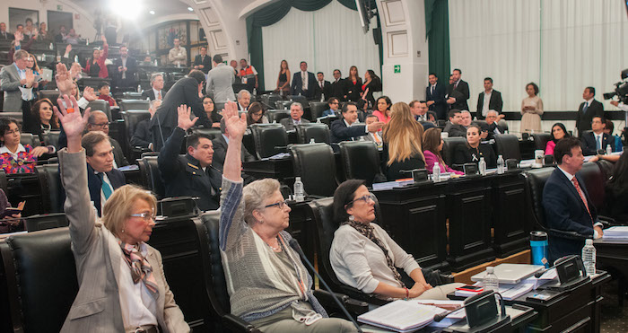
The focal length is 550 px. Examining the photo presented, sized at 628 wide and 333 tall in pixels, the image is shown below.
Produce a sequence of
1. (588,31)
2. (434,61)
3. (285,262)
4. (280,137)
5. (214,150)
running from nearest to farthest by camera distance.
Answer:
(285,262) → (214,150) → (280,137) → (588,31) → (434,61)

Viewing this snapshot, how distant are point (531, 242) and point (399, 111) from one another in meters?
1.61

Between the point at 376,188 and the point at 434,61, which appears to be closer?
the point at 376,188

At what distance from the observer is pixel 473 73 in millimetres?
10477

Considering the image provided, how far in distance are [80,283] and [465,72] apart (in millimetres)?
9739

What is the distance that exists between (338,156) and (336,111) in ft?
10.5

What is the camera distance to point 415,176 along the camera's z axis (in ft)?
12.6

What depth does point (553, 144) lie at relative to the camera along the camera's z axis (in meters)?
6.40

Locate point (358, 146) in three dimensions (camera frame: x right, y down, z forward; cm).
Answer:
(37, -16, 459)

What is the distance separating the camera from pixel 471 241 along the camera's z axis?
4160mm

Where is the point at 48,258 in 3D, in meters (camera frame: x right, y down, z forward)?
(-0.90, 0.31, 1.87)

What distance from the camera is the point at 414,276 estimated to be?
8.98 ft

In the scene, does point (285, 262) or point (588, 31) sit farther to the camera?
point (588, 31)

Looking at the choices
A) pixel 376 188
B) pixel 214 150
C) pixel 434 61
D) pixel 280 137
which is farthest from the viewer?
pixel 434 61

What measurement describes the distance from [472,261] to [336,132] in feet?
7.62

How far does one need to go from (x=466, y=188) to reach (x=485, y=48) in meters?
6.89

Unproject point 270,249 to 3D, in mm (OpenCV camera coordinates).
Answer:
(-177, 336, 2236)

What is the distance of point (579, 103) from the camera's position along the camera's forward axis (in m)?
9.19

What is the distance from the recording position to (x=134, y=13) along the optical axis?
18219mm

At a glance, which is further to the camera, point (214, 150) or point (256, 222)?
point (214, 150)

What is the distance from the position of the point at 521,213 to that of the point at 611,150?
97.1 inches

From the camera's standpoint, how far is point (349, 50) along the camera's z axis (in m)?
12.7

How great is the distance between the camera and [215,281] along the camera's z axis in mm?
2217
